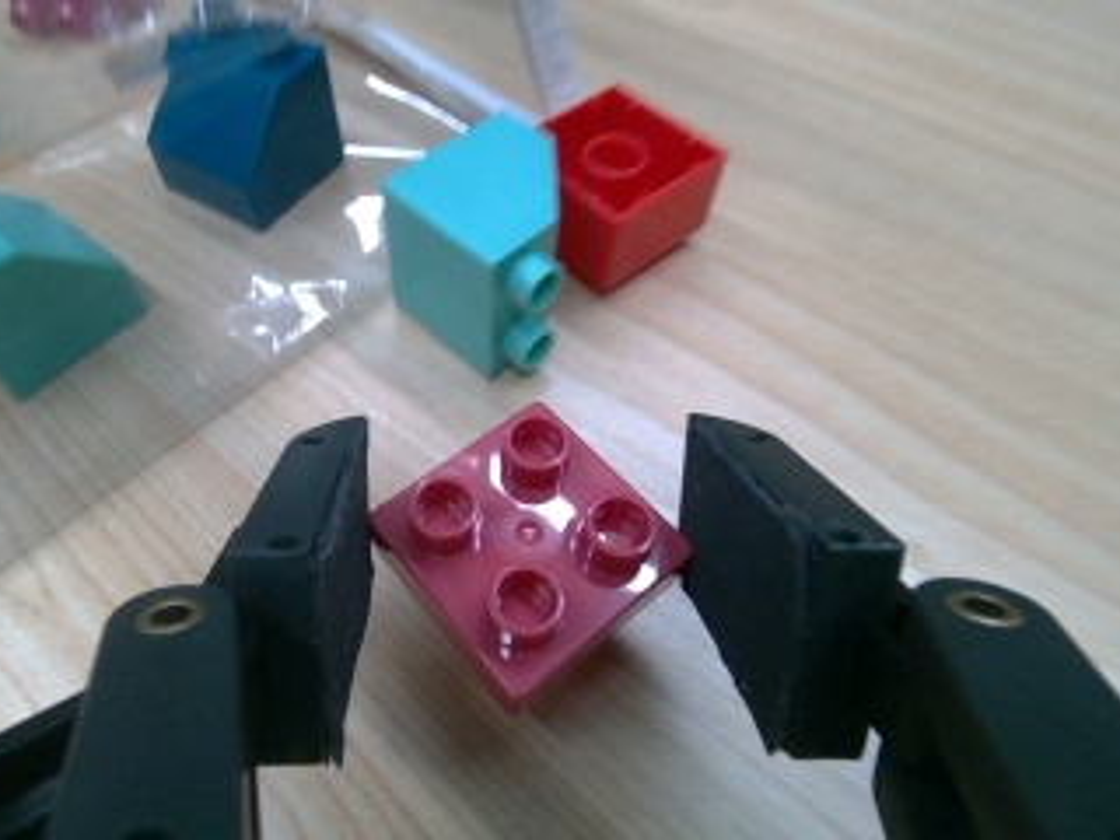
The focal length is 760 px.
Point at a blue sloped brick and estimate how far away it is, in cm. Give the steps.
Location: (250, 120)
Edges: (159, 100), (340, 142)
Size in pixels = √((340 − 159)² + (142 − 100)²) = 186 px
Physical size ≈ 4.0 cm
Distance = focal length × physical size ÷ size in pixels = 760 × 4.0 ÷ 186 = 16.3 cm
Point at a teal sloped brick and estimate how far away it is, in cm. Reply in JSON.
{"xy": [1, 285], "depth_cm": 13.0}
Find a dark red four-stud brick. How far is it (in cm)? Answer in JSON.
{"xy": [526, 540], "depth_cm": 8.8}
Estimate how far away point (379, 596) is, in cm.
12.3
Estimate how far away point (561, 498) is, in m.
0.09
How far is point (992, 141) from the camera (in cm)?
18.6
